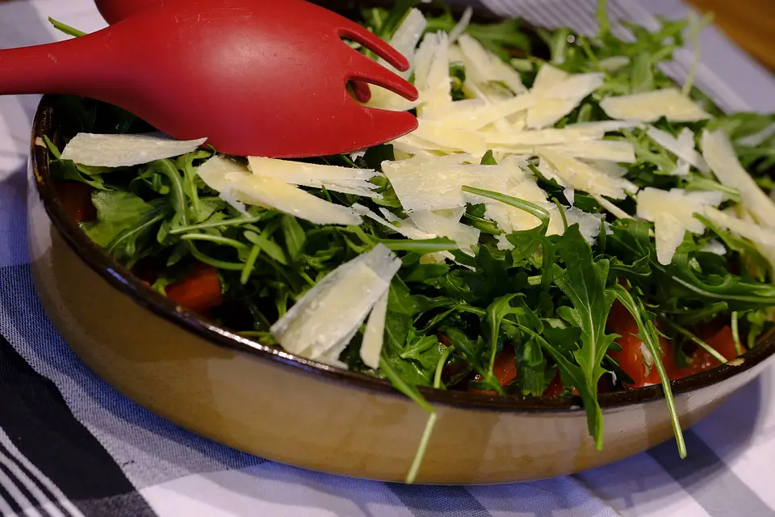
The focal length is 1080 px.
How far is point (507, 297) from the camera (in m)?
0.378
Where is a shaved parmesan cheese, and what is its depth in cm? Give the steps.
Position in the image: (271, 193)
Edge pixels: (197, 169), (358, 224)
Size in pixels = √((358 - 197)² + (224 - 169)²) = 170 px
True size ≈ 5.8 cm
Depth = focal length × true size / size in pixels = 1080 × 5.8 / 170 = 36.8 cm
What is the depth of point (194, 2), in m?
0.384
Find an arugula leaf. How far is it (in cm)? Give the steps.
Position in the image: (587, 317)
Edge pixels: (577, 224), (600, 447)
Size in pixels = √((600 - 577)² + (447 - 224)²) = 224 px
True size ≈ 8.0 cm
Depth = focal length × true size / size in pixels = 1080 × 8.0 / 224 = 38.6 cm
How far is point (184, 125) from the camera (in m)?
0.380
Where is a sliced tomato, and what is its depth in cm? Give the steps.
Position in the image: (635, 349)
Edge pixels: (611, 307), (658, 383)
Size in pixels = √((658 - 611)² + (383 - 307)²) = 89 px
True size ≈ 3.4 cm
Depth = focal length × true size / size in pixels = 1080 × 3.4 / 89 = 41.3 cm
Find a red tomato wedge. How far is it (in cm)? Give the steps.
Position in the image: (198, 290)
Edge pixels: (168, 297), (219, 283)
Size in pixels = √((219 - 168)² + (297 - 283)²) = 53 px
True size ≈ 1.8 cm
Depth = focal length × true size / size in pixels = 1080 × 1.8 / 53 = 36.7 cm
